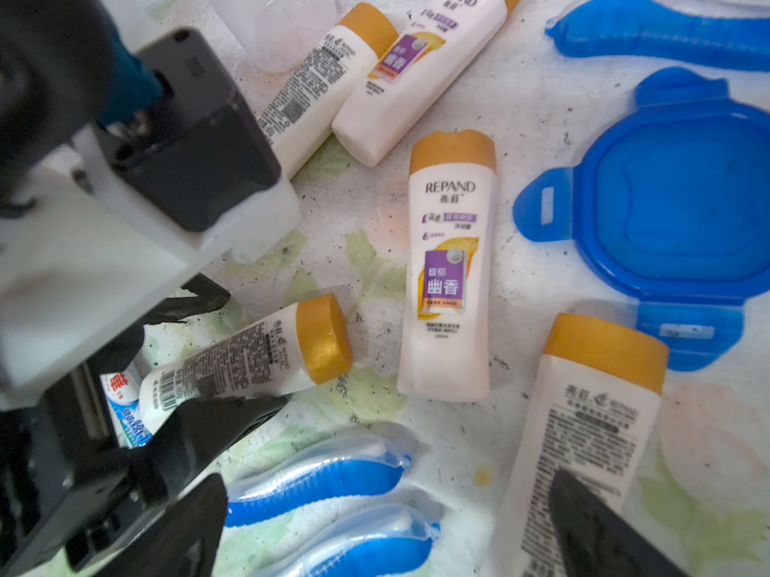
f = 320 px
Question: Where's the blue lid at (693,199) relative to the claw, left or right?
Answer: Right, judging by the image.

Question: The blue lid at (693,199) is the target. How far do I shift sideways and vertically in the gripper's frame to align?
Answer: The gripper should go 0.128 m to the right and 0.063 m up.

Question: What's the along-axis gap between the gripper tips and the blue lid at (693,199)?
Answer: The blue lid at (693,199) is 0.077 m ahead.

